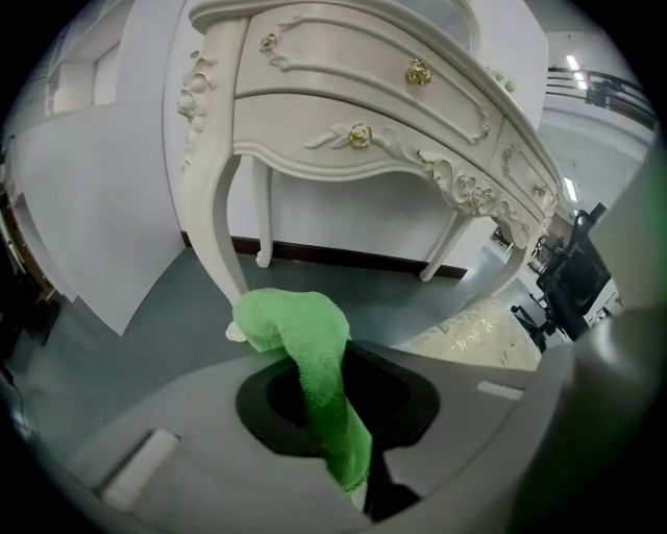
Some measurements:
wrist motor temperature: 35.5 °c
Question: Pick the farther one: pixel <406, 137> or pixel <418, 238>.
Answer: pixel <418, 238>

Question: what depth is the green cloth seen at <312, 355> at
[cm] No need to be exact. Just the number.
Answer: 7

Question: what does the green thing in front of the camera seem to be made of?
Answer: it looks like a soft, fuzzy fabric, like a microfiber towel.

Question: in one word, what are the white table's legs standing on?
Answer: floor

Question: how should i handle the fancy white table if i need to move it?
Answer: lift it by its solid frame instead of dragging it, and avoid knocking the carved trim or the drawer knobs.

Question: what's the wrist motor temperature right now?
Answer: 35.5 °c

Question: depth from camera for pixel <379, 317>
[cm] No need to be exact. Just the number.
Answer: 69

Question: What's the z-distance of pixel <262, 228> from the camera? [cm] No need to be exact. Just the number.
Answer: 59

